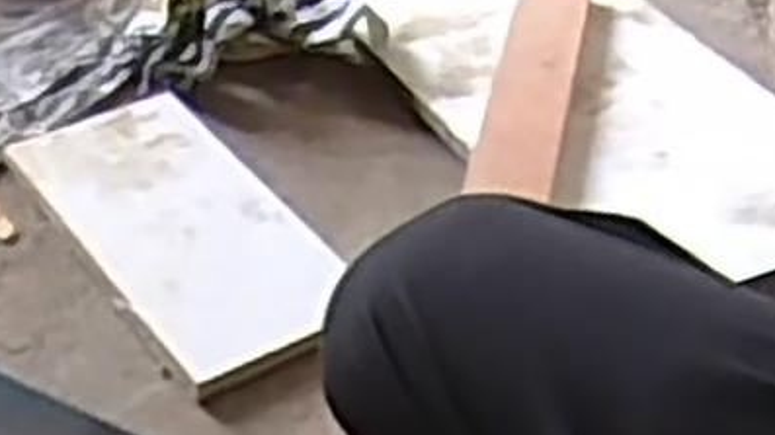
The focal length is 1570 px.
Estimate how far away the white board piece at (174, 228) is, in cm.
104.4
